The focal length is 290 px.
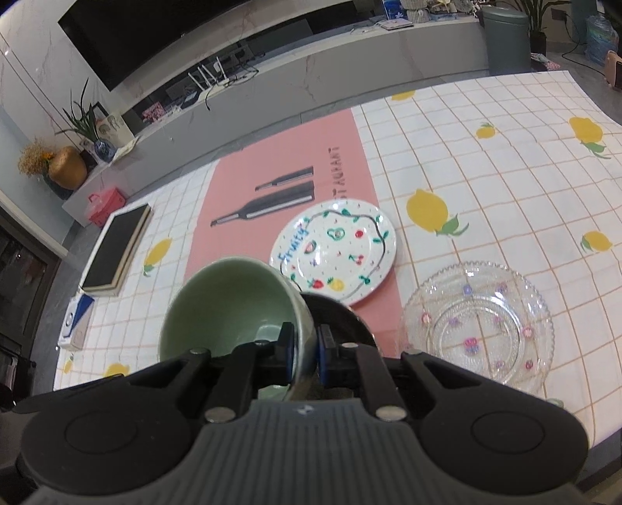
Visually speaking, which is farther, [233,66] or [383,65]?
[233,66]

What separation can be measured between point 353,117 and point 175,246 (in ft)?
1.275

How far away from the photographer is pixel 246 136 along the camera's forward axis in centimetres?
150.6

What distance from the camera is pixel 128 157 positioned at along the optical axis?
153.6 cm

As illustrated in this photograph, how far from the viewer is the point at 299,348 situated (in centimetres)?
10.9

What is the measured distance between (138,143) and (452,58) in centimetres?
185.5

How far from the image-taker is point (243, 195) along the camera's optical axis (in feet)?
1.518

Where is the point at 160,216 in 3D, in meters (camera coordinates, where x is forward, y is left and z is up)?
(0.552, 0.306, 0.096)

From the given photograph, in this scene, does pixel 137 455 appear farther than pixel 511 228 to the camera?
No

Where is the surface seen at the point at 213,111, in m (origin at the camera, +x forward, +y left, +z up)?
(1.367, 0.502, 0.810)

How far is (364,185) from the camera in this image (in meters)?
0.373

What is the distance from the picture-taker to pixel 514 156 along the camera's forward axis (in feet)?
0.995

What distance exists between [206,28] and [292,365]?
1.780 m

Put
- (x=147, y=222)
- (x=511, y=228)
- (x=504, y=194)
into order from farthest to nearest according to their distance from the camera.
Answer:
(x=147, y=222) → (x=504, y=194) → (x=511, y=228)

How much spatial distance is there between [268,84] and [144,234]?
44.15 inches

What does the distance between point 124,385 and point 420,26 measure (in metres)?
1.624

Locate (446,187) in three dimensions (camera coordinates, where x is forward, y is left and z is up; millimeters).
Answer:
(321, -171, 91)

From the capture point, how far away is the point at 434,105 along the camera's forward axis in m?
0.421

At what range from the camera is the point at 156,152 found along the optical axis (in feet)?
5.052

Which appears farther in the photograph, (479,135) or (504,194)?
(479,135)

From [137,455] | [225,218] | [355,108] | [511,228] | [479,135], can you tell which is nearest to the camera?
[137,455]

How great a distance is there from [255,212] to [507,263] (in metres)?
0.341

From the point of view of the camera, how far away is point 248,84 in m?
1.258
